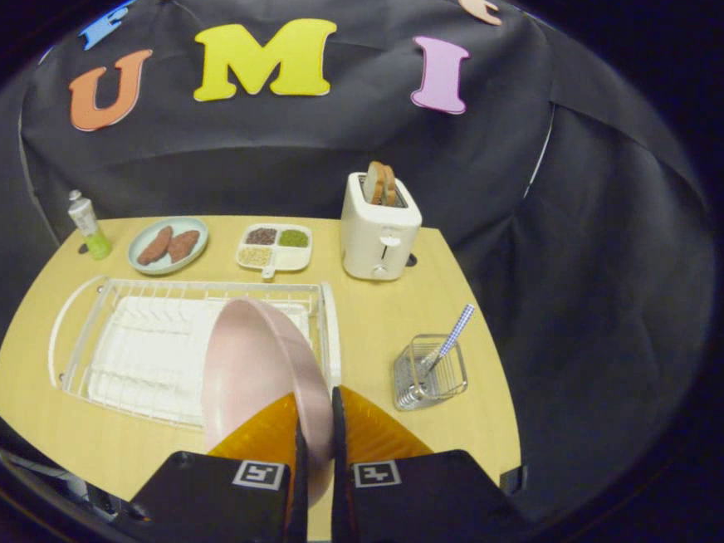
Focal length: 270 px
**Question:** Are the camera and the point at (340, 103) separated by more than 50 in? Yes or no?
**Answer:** no

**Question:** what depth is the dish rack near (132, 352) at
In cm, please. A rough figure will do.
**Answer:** approximately 30 cm

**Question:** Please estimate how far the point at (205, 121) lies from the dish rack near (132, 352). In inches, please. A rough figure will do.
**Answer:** approximately 25 in

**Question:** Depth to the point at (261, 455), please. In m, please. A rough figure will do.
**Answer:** approximately 0.07 m

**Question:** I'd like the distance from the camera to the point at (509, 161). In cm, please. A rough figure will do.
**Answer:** approximately 72 cm

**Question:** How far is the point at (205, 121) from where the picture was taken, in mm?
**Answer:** approximately 499 mm

